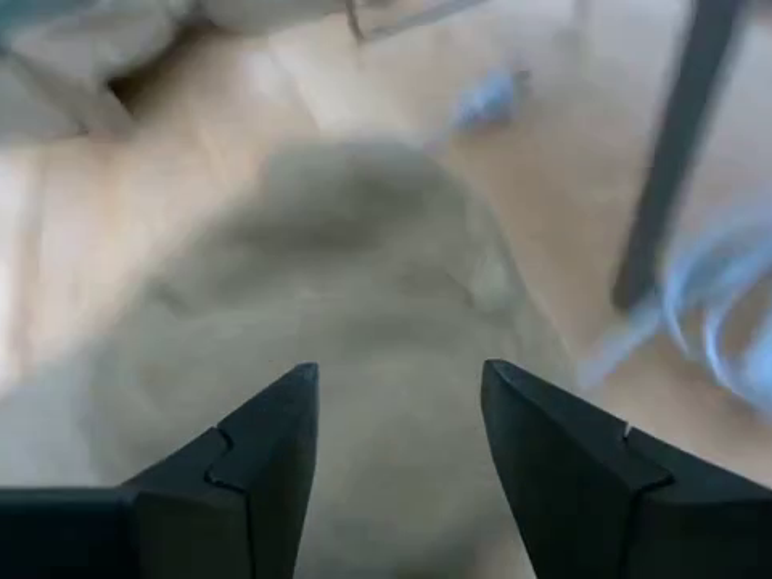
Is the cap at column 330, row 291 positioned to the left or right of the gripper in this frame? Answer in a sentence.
The lateral correction needed for the cap at column 330, row 291 is to the left.

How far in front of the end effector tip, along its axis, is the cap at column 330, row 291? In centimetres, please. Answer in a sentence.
Measured along the approach axis, the fingertips are short of the cap at column 330, row 291 by 10.0 centimetres.

